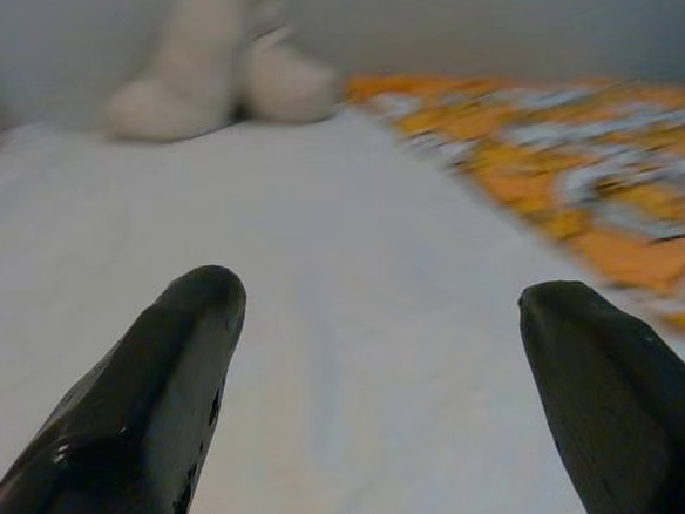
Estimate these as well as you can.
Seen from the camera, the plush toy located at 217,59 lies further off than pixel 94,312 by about 48.4 cm.
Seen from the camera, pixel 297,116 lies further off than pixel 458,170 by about 24.4 cm.
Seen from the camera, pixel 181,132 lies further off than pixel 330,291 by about 44.4 cm.
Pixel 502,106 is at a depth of 99.9 cm.
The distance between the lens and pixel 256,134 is 90.4 cm.
